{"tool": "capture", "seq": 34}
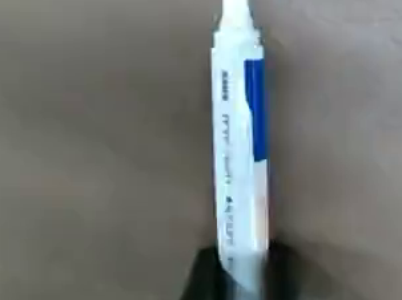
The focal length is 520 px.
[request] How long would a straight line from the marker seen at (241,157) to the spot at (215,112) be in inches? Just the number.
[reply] 0.5
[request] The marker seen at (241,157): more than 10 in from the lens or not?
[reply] nope
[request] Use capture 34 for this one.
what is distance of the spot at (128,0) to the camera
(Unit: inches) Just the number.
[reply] 6.0
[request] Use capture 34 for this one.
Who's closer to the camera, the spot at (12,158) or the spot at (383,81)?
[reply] spot at (383,81)
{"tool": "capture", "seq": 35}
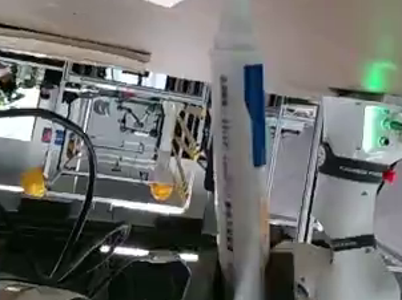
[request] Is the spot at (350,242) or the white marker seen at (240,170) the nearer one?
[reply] white marker seen at (240,170)
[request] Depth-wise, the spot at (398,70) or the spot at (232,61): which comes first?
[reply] spot at (232,61)
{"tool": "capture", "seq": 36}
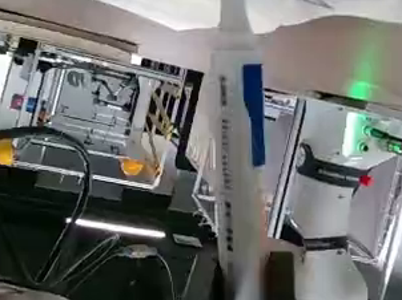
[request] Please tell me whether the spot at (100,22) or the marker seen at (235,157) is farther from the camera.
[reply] spot at (100,22)
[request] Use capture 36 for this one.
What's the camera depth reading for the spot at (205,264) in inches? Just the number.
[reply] 5.7
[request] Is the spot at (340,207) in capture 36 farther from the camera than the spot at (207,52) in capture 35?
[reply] yep
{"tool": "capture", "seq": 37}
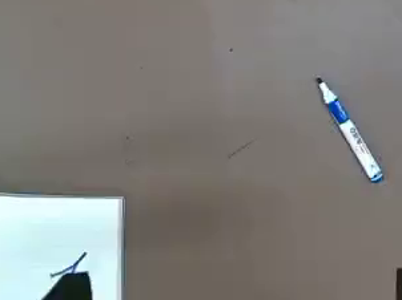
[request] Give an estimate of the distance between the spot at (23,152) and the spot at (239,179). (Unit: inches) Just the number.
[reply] 9.8
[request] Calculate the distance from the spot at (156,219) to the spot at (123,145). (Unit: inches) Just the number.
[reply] 3.7
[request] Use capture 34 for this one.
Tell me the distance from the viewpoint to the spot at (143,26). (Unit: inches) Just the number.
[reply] 6.0
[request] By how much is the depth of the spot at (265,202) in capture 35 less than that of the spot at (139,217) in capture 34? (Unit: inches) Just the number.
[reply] 0.9
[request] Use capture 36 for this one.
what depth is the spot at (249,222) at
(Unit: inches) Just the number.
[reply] 5.5
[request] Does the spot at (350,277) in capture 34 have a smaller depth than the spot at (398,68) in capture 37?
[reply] yep
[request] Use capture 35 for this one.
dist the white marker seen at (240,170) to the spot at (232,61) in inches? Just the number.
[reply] 1.1
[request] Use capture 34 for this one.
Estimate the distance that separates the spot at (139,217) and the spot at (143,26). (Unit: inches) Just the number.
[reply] 2.3
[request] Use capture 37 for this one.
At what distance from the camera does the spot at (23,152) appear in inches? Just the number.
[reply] 24.6
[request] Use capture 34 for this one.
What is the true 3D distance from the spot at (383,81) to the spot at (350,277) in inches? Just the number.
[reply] 2.3
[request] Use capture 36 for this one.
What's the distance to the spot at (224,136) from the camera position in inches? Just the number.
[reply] 5.2
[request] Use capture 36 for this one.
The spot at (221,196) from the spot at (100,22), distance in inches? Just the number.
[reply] 18.6
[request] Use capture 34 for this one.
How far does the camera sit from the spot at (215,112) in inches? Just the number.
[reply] 5.4
